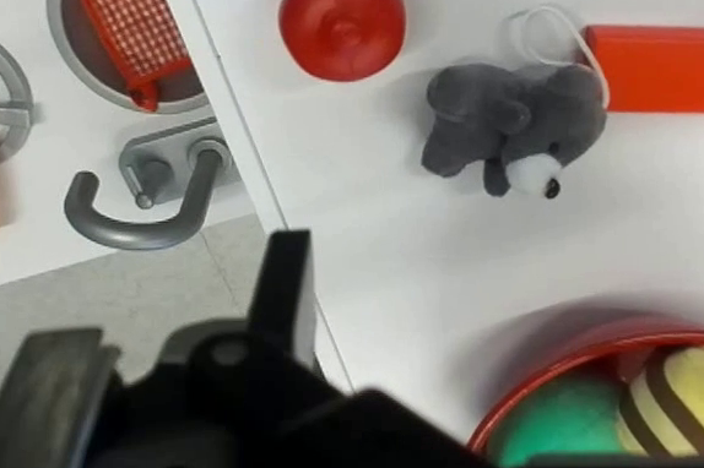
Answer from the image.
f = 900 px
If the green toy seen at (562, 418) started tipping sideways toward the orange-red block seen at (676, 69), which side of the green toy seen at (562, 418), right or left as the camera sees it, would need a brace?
right
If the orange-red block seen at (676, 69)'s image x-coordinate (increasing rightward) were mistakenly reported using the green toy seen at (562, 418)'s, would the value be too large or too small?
too small
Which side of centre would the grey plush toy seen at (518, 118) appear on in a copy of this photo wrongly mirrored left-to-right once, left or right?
left
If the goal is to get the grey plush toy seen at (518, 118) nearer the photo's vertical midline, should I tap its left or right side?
right
